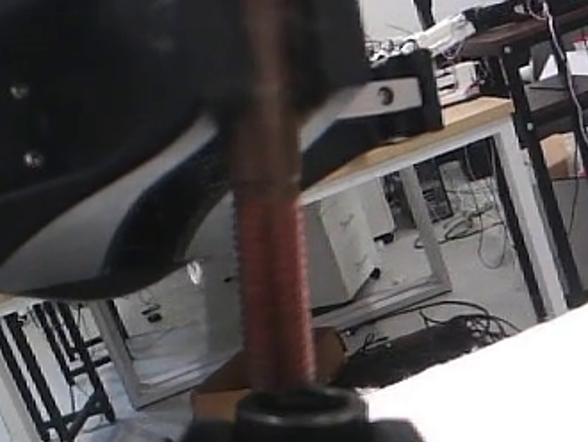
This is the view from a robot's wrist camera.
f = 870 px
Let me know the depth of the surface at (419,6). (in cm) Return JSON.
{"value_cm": 207.7}
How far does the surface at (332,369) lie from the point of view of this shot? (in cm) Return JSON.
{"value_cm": 216.2}
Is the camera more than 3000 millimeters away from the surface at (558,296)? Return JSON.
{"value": false}
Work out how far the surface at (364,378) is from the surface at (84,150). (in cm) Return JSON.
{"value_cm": 196.5}
